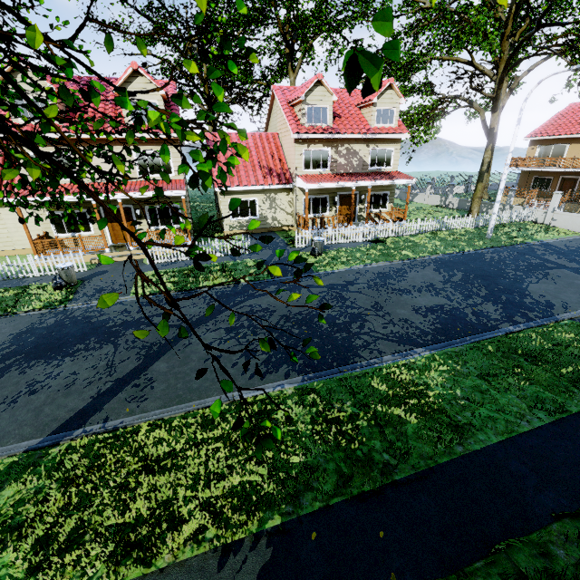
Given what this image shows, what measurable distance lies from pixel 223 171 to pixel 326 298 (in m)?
9.49

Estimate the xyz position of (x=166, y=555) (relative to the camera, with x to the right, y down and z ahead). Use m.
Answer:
(-1.71, 3.67, 4.00)

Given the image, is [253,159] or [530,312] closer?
[530,312]

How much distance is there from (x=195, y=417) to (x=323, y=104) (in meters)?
19.2

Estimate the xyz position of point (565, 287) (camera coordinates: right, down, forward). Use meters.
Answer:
(11.36, -0.09, 11.98)

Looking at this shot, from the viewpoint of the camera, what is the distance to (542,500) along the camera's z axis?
453 centimetres

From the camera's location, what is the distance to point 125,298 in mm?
11961

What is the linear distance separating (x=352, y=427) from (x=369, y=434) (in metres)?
0.33

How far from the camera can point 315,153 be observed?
1934 centimetres

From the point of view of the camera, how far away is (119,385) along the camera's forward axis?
7.26 m

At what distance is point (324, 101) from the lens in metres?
18.2

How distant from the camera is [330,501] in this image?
15.1ft

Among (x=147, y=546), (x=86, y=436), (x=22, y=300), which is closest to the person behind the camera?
(x=147, y=546)

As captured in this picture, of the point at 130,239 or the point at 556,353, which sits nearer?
the point at 556,353

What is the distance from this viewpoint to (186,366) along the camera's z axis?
7.88m

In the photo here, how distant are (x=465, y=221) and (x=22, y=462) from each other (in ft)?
88.6

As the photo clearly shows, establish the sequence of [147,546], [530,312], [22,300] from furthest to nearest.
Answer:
[22,300] > [530,312] > [147,546]

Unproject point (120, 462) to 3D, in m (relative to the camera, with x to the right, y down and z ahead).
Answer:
(-3.12, 3.17, 5.33)

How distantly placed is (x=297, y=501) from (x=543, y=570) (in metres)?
3.23

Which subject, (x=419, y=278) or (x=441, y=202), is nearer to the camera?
(x=419, y=278)

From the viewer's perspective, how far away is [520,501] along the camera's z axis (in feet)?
14.8

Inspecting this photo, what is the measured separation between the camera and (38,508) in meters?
4.63

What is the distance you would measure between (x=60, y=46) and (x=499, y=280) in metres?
15.4
